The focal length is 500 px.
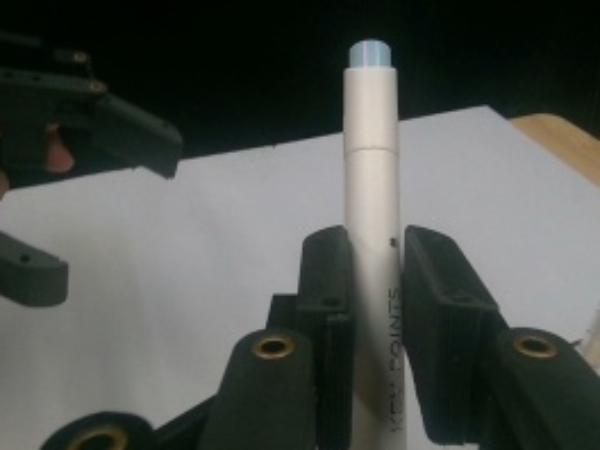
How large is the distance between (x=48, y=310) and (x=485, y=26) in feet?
3.325

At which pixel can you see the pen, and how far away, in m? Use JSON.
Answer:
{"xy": [371, 178], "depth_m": 0.091}

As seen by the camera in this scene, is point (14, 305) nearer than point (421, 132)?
Yes

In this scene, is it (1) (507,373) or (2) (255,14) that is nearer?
(1) (507,373)

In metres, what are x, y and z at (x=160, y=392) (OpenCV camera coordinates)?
(-0.076, 0.092, 0.272)

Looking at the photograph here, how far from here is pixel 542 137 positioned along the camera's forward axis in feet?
1.744

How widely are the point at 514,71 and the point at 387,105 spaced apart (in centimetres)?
121.6

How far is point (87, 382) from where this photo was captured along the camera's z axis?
0.276 m

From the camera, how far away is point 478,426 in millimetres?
73

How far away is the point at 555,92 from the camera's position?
1.244 meters

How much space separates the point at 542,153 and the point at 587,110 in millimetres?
1017

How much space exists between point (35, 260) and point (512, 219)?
0.345 meters

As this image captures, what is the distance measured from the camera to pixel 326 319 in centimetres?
7.0

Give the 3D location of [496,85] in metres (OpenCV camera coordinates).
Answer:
(0.461, -0.327, 1.141)

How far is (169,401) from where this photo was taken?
26.8cm

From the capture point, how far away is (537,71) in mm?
1188

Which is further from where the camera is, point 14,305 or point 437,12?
point 437,12

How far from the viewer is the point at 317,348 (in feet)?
0.233
